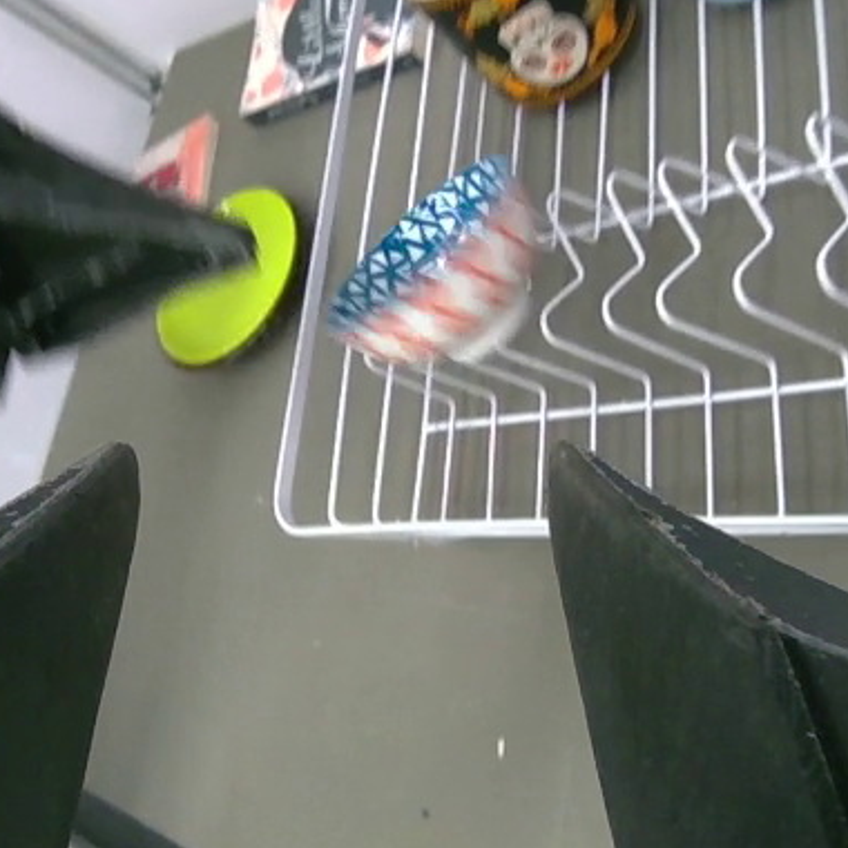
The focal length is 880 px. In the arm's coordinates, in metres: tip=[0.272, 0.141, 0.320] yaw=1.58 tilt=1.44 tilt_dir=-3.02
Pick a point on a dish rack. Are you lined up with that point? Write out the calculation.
Dish rack: pixel (757, 333)
Spot straight below the gripper: (833, 679)
Gap right in the image ~ 0.006 m (measured parallel to the ground, though from here the point appears left of the landing spot)
Gap up in the image ~ 0.159 m
Image right, in the arm's axes = (cos(yaw), sin(yaw)) = (cos(1.58), sin(1.58)) = (-0.009, 1.000)
Image up, in the arm's axes = (-sin(yaw), cos(yaw)) = (-1.000, -0.009)
Move = gap right * image right + gap up * image up = 0.006 * (-0.009, 1.000) + 0.159 * (-1.000, -0.009) = (-0.159, 0.005) m
New position = tip + move = (0.272, 0.141) + (-0.159, 0.005) = (0.113, 0.146) m
Length of the move = sqrt((-0.159)**2 + 0.005**2) = 0.159 m
Lined up (within 0.02 m)? 0.159 >= 0.02, so no
